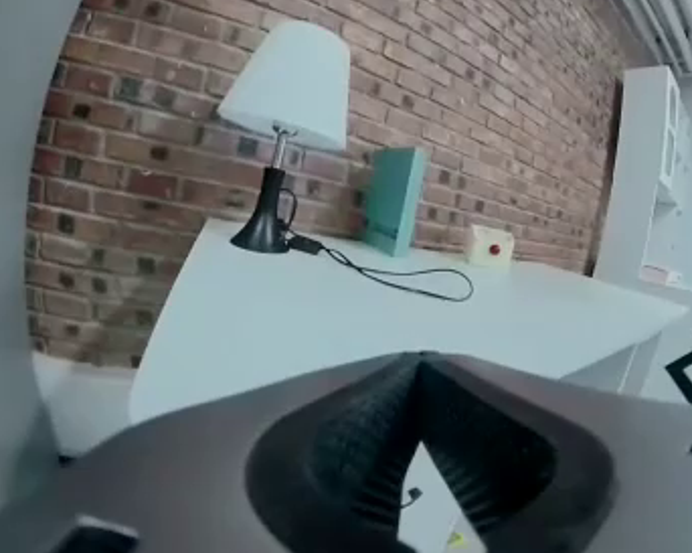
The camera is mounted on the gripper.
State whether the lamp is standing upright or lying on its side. The lamp is standing upright.
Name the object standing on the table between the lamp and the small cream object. the teal book-like object
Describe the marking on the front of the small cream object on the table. It has a round red spot on its front.
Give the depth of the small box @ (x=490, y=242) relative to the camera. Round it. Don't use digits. Seventy-two centimetres.
